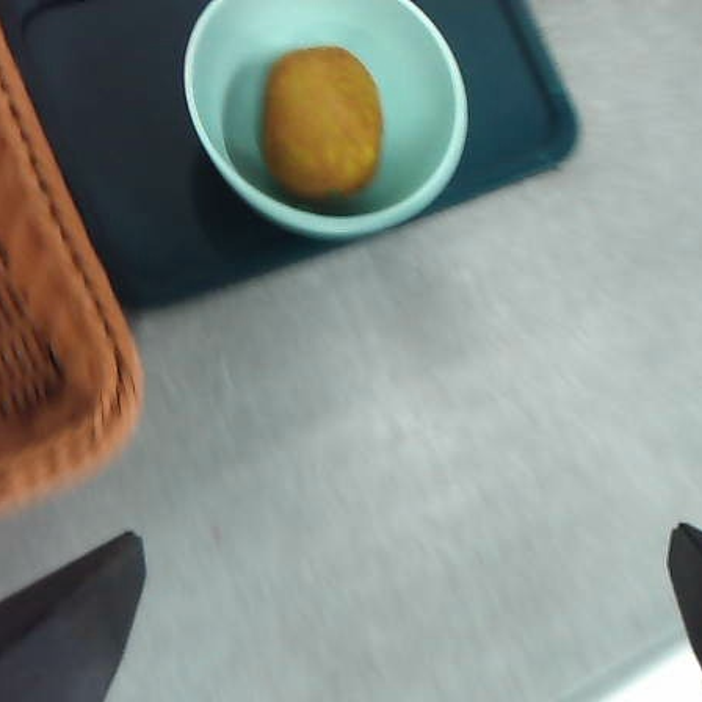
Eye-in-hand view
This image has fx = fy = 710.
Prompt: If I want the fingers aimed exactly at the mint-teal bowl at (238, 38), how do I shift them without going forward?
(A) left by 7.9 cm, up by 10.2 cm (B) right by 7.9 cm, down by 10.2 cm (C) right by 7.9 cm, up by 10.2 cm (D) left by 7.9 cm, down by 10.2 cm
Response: (A)

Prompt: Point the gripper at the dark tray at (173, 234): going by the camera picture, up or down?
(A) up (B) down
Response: (A)

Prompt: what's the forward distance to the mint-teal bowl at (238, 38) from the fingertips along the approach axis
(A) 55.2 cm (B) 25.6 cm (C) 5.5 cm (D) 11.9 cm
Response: (B)

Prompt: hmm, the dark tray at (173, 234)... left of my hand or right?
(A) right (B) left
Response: (B)

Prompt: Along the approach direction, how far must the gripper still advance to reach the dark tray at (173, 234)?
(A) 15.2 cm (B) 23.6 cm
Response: (B)

